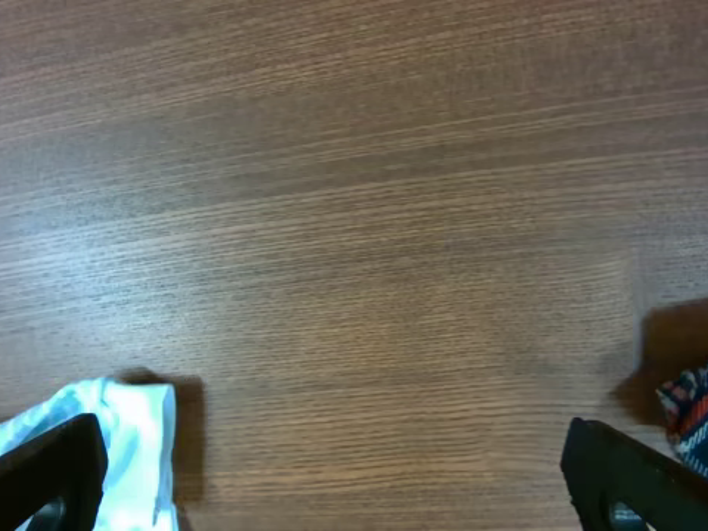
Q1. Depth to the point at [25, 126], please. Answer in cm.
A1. 26cm

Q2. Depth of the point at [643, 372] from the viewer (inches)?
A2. 9in

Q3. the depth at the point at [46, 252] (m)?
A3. 0.26m

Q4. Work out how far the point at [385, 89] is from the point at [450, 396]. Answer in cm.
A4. 15cm

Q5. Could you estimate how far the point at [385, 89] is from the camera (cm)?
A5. 24cm

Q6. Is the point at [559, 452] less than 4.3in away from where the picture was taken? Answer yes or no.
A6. No

